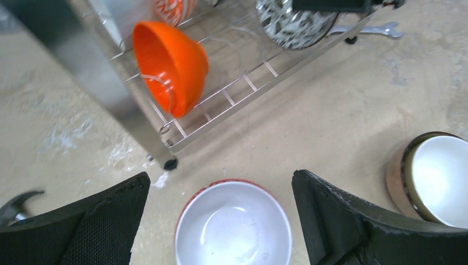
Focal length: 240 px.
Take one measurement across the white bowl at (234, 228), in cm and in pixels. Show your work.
Physical span ≈ 10.7 cm
Opposite edges: (177, 222), (288, 222)
Apparent span = 288 - 177 = 111 px
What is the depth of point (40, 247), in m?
0.07
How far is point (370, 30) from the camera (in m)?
0.44
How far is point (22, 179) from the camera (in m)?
0.30
